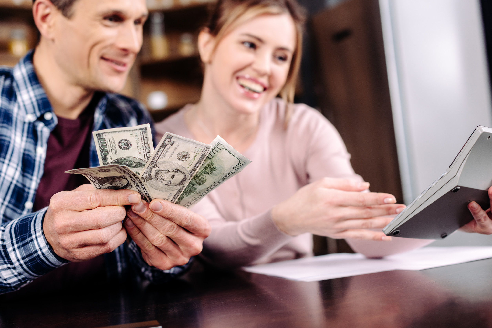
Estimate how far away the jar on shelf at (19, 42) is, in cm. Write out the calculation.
Edge pixels: (19, 28), (19, 56)
True size ≈ 20.4 cm
Size in the image = 56 - 28 = 28 px
Focal length ≈ 380 px
Depth = focal length × true size / size in the image = 380 × 20.4 / 28 = 276.9 cm
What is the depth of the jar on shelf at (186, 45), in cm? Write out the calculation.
Edge pixels: (185, 32), (187, 56)
True size ≈ 20.3 cm
Size in the image = √((187 - 185)² + (56 - 32)²) = 24 px
Depth = focal length × true size / size in the image = 380 × 20.3 / 24 = 321.4 cm
